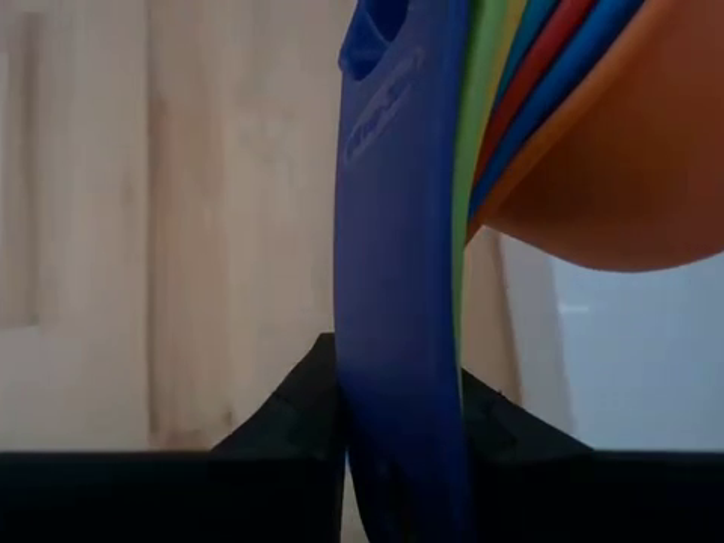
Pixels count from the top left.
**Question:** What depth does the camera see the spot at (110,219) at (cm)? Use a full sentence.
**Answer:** In this image, the depth of the spot at (110,219) is roughly 26.9 centimeters.

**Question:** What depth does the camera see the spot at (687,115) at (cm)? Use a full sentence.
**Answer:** In this image, the depth of the spot at (687,115) is roughly 7.9 centimeters.

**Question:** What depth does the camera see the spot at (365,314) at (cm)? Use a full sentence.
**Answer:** In this image, the depth of the spot at (365,314) is roughly 7.5 centimeters.

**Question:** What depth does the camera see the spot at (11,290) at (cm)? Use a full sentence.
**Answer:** In this image, the depth of the spot at (11,290) is roughly 26.4 centimeters.

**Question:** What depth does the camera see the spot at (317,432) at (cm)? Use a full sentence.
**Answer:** In this image, the depth of the spot at (317,432) is roughly 6.2 centimeters.

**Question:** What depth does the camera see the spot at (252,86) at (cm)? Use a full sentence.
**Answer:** In this image, the depth of the spot at (252,86) is roughly 28.1 centimeters.

